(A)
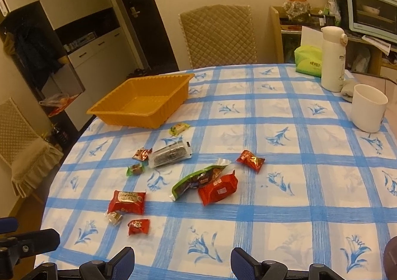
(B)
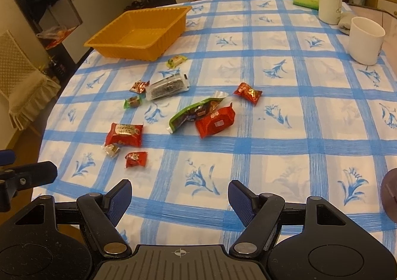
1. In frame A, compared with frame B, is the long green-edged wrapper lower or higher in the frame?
lower
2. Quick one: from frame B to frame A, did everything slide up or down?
down
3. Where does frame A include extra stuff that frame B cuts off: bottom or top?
top
